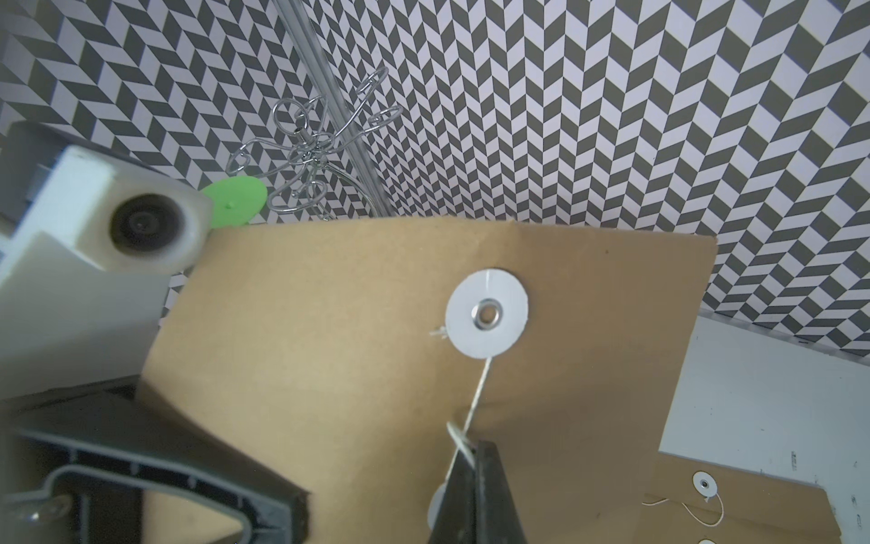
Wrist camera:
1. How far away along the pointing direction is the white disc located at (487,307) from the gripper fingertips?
Roughly 0.8 cm ahead of the tips.
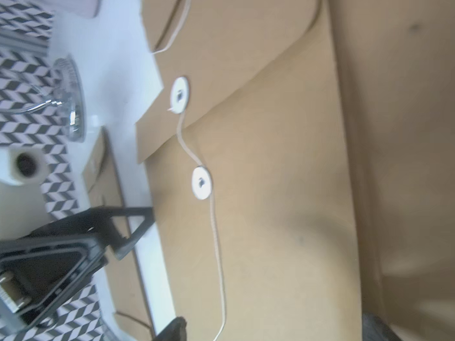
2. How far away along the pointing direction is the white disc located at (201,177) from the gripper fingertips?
Roughly 10.5 cm ahead of the tips.
